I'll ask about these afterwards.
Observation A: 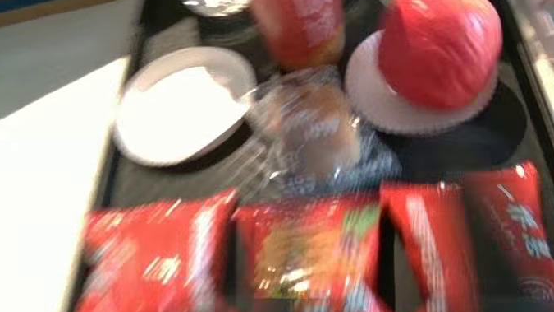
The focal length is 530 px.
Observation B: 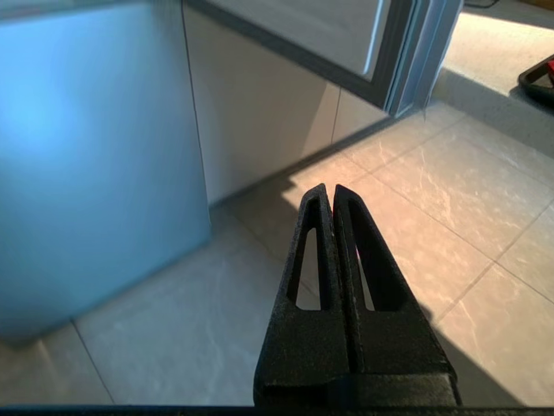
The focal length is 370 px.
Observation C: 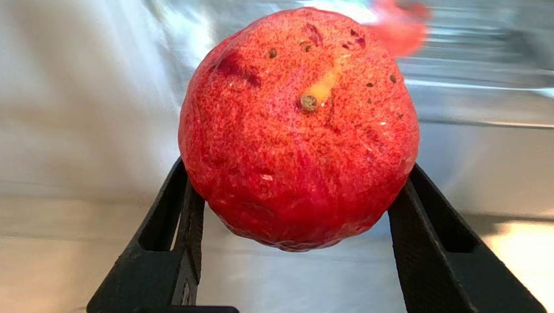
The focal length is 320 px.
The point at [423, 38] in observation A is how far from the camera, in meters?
Around 0.294 metres.
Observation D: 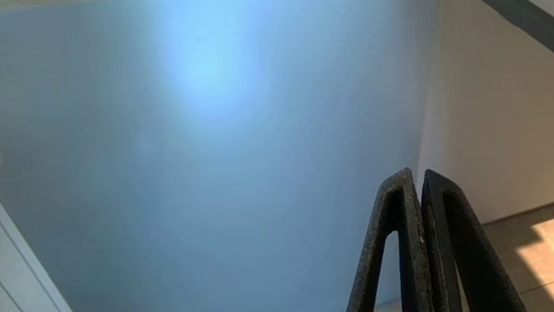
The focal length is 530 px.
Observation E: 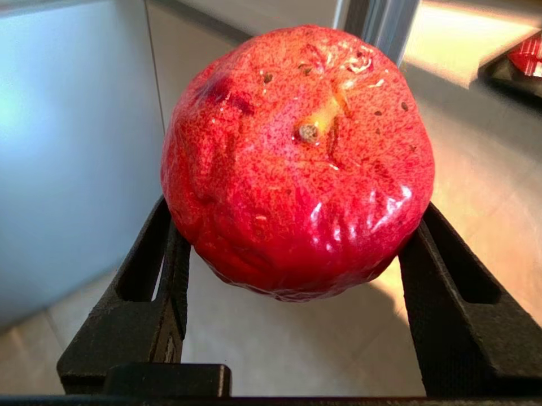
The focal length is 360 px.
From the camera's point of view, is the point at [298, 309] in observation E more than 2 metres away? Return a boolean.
false
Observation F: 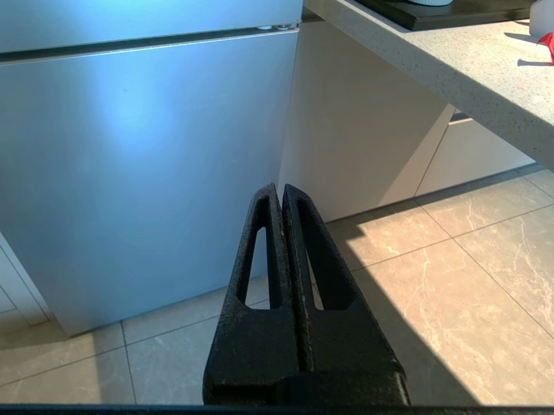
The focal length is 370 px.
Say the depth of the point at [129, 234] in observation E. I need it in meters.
That's 1.088 metres.
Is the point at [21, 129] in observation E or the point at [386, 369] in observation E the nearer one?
It's the point at [21, 129] in observation E.
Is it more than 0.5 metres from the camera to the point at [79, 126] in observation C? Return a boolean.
true
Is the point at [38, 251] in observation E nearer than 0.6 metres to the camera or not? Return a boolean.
false
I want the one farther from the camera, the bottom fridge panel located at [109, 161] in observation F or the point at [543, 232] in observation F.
I think the point at [543, 232] in observation F.
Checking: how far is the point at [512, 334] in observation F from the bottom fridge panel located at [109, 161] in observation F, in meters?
Roughly 1.223 metres.
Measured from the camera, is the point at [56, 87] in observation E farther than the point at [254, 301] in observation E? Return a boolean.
false
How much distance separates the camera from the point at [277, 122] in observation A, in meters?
0.338 metres from the camera.
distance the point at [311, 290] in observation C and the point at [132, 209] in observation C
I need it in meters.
About 0.705 metres apart.
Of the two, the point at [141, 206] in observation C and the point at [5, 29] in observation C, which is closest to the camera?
the point at [5, 29] in observation C
